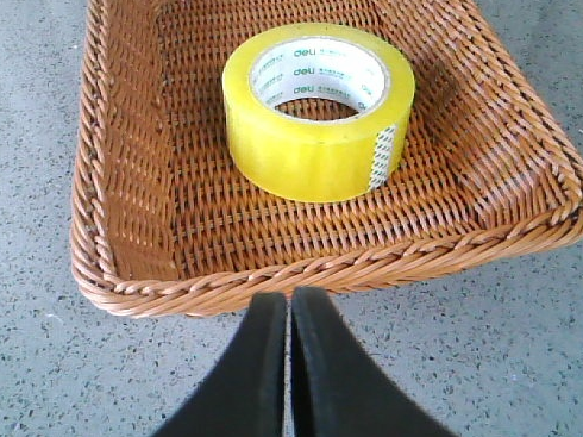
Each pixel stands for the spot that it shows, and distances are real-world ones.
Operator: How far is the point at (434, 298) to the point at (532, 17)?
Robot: Approx. 0.282 meters
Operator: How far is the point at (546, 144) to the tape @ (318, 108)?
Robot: Approx. 0.151 meters
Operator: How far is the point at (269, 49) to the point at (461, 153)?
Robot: Approx. 0.130 meters
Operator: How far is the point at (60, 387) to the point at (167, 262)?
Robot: Approx. 0.075 meters
